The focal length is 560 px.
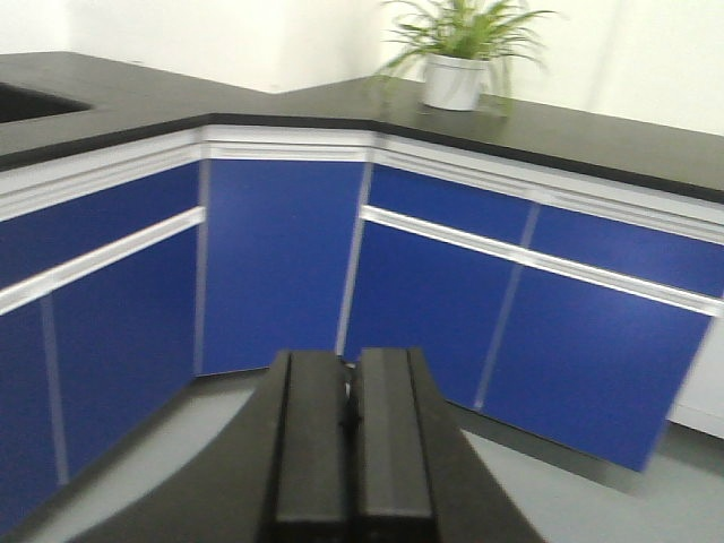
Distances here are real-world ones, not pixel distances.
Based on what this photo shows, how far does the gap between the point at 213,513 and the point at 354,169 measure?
128.7 cm

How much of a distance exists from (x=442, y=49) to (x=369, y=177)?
416 millimetres

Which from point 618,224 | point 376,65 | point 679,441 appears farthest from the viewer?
point 376,65

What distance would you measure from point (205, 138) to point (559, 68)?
1.183 metres

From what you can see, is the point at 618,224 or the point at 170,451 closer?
the point at 618,224

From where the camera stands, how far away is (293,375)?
0.106 m

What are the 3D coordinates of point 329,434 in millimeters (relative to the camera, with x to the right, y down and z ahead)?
(-3, 30, 90)

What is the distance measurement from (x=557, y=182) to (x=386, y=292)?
49.9 centimetres

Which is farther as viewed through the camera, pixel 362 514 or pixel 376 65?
pixel 376 65

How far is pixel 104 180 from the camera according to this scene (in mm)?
947

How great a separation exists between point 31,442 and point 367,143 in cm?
88.8

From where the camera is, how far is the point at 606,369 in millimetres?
1273

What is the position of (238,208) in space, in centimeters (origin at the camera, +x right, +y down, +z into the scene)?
(-24.1, -8.3, 125.3)

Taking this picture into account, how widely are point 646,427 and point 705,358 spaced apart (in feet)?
1.249

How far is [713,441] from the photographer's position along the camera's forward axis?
1598 millimetres

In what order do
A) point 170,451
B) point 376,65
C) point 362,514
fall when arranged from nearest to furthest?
1. point 362,514
2. point 170,451
3. point 376,65

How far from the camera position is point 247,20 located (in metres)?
1.346

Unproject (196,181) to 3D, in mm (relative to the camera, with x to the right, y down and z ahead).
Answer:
(-312, -134, 1172)

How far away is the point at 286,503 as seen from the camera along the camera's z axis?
2.97 inches

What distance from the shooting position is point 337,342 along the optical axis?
153.7cm

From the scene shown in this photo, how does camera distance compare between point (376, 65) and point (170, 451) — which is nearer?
point (170, 451)

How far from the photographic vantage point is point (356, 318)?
150.8 cm

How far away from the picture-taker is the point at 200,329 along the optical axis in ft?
4.370
